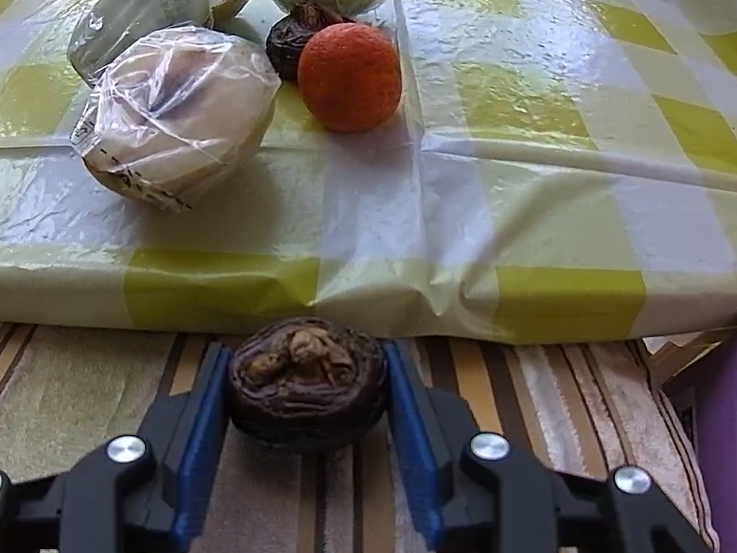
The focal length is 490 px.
Q: Measure the width of the small orange fruit @ x=349, y=64 from the image.
A: I'd say 1.4 inches.
Q: Which has more distance from the camera: the dark wrinkled fruit @ x=305, y=382 or the yellow checked cloth @ x=613, y=150?
A: Looks like the yellow checked cloth.
Q: will need to grip the dark wrinkled fruit @ x=305, y=382, how wide is it
A: About 1.4 inches.
